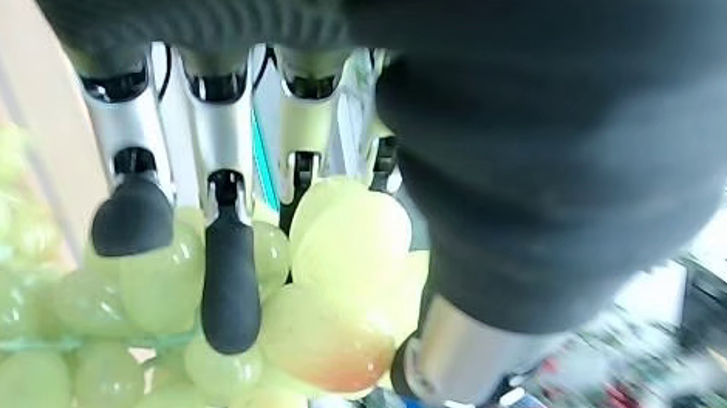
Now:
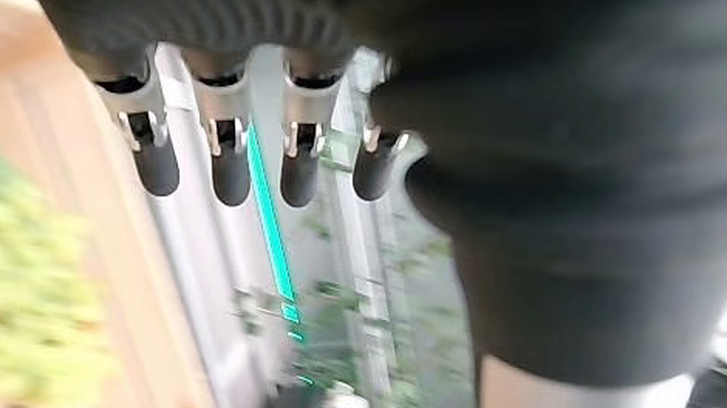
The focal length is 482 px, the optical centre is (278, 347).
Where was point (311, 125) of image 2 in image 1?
on the gripper
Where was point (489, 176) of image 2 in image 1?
on the gripper
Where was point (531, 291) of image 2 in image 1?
on the gripper
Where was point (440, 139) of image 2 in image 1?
on the gripper
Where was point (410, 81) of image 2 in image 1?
on the gripper
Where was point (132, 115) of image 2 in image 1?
on the gripper
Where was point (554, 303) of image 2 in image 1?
on the gripper
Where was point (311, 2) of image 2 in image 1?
on the gripper
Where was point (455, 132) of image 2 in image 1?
on the gripper
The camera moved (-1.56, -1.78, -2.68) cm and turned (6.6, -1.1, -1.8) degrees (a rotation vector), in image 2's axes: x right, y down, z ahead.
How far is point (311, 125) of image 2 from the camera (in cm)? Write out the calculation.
Same point in image 1: it moves with the camera, so can't triangulate
Depth by eye ~ 14.5 cm
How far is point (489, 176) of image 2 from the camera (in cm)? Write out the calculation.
Same point in image 1: it moves with the camera, so can't triangulate
Depth by eye ~ 6.2 cm
